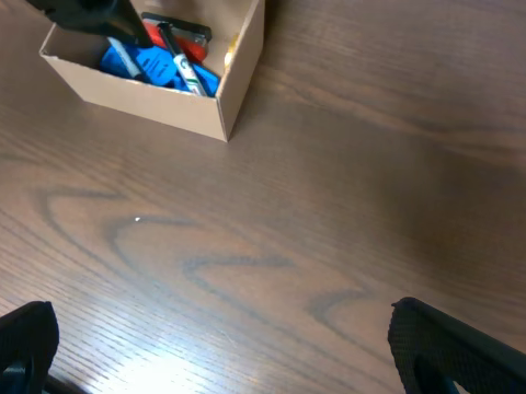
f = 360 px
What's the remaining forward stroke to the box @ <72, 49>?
Around 35.2cm forward.

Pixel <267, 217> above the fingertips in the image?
Yes.

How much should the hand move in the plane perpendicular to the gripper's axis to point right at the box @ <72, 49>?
I'd say 16.5cm left and 5.6cm up.

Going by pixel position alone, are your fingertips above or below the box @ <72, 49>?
In the shot, the fingertips are below the box @ <72, 49>.

